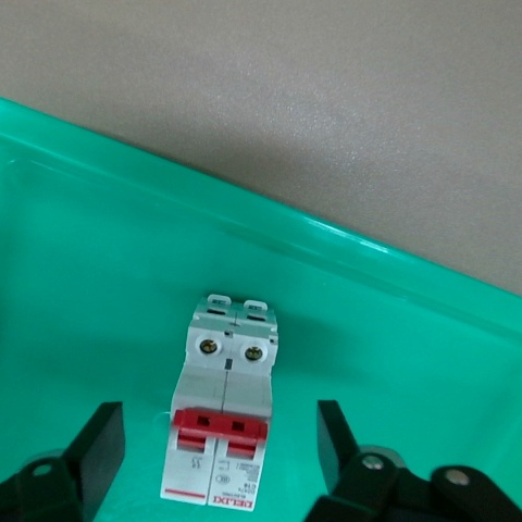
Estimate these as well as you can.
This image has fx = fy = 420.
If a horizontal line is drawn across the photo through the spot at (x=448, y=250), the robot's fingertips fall below it.
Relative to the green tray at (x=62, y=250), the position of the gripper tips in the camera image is lower.
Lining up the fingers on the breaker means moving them 0.1 inches to the right and 0.5 inches up.
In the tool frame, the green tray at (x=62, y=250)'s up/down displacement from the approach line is 2.4 inches up.
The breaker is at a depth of 5.8 inches.
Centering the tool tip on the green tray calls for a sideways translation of 3.0 inches to the left.
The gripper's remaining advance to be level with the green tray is 1.7 inches.
